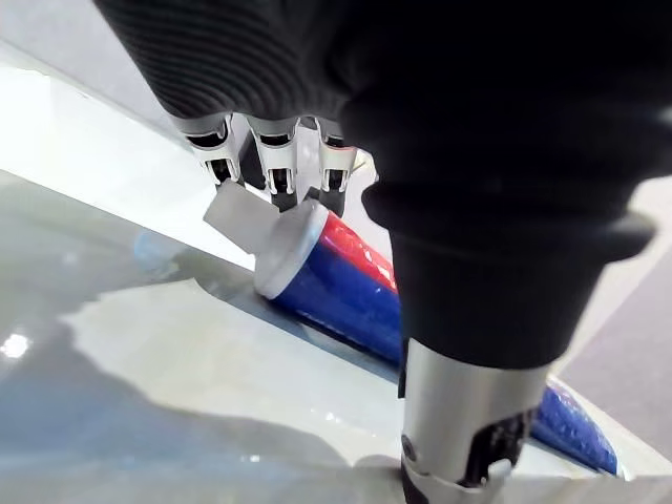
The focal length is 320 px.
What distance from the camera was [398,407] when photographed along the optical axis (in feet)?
0.301

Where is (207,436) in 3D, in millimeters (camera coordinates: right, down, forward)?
(-27, 34, 61)

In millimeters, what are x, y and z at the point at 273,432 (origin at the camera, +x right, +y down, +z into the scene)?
(-16, 38, 71)

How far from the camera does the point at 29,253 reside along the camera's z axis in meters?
0.100

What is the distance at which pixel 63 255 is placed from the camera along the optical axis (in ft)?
0.361

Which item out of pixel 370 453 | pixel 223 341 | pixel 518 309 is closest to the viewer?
pixel 518 309

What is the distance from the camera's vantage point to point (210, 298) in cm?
11.7

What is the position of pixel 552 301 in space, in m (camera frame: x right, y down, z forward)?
(0.031, 0.006, 0.047)

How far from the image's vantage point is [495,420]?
2.24 inches

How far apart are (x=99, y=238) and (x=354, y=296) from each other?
0.341 ft

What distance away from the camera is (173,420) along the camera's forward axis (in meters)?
0.061

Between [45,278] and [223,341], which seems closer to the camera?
[45,278]

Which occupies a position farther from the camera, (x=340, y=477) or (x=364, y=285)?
(x=364, y=285)

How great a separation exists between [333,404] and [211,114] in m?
0.083

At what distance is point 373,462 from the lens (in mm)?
68

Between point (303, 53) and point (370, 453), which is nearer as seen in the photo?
point (303, 53)

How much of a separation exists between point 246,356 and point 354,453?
0.141 feet

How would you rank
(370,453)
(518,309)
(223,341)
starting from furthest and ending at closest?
(223,341), (370,453), (518,309)

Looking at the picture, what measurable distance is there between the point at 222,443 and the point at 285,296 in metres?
0.064

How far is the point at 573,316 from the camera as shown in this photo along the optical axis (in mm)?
50

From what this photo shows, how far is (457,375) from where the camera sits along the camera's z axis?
0.180ft

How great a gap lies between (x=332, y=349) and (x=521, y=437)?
0.061 meters

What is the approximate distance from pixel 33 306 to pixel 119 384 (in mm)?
21
